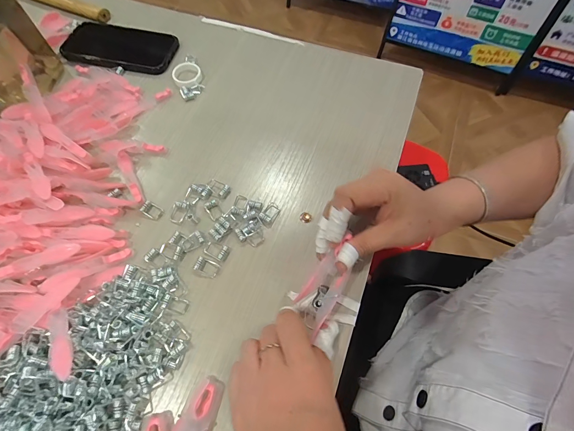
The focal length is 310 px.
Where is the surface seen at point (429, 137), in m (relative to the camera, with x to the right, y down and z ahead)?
(0.633, -0.349, 1.375)

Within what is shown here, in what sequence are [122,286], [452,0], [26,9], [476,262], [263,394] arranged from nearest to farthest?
[263,394]
[122,286]
[476,262]
[26,9]
[452,0]

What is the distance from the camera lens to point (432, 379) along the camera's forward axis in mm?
262

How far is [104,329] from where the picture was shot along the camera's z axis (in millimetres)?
255

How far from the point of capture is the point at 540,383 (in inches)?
8.15

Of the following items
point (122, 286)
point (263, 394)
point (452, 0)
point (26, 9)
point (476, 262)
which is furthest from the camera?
point (452, 0)

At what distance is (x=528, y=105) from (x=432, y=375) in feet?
5.617

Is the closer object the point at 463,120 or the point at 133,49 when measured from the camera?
the point at 133,49

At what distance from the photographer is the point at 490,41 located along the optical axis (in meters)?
1.405

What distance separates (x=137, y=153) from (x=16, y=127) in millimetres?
136

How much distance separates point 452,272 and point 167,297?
1.136ft

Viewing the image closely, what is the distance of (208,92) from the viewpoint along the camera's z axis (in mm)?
401

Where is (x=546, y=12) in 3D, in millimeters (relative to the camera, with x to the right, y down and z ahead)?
(1075, -841, 1277)

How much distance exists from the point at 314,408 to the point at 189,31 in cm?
49.4

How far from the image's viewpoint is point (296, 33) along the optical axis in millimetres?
1730

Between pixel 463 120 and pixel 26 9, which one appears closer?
pixel 26 9

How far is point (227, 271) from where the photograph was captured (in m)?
0.294

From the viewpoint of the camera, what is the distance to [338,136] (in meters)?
0.360

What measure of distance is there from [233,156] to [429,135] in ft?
4.149

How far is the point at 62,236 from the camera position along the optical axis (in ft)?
0.953

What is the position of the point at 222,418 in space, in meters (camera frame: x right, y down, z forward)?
(-0.050, 0.158, 0.241)

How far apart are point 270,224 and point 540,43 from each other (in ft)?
5.673

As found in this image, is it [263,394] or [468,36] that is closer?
[263,394]
